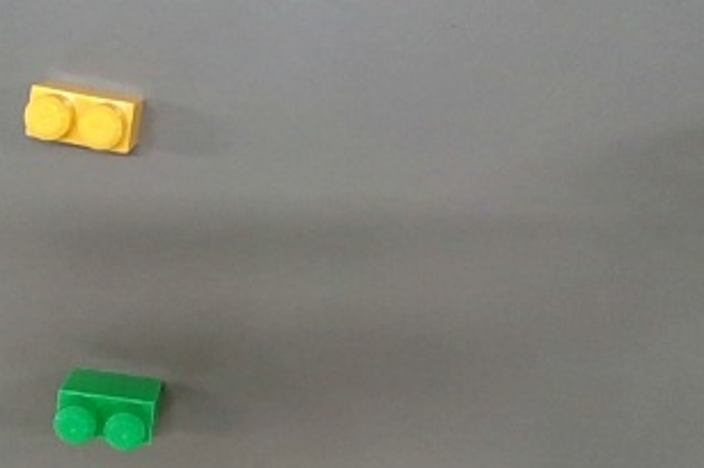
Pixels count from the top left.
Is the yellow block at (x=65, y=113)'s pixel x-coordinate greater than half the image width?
No
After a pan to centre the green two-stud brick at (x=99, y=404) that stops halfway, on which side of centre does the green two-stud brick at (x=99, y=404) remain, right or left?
Left
